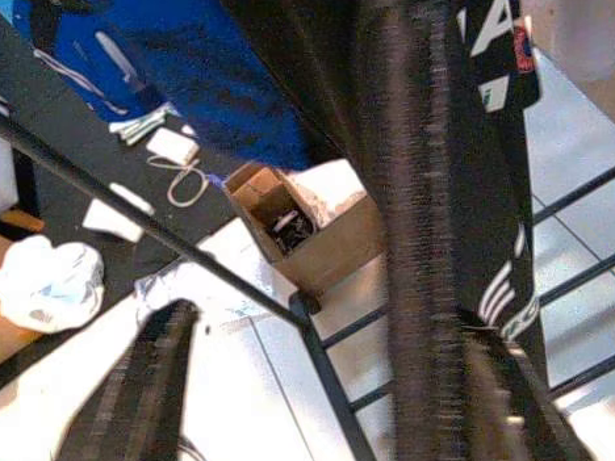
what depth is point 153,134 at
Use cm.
141.2 cm
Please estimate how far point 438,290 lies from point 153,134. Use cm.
141.9 cm
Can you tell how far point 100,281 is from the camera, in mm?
1245 mm
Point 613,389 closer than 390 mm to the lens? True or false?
false
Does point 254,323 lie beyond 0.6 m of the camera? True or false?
true
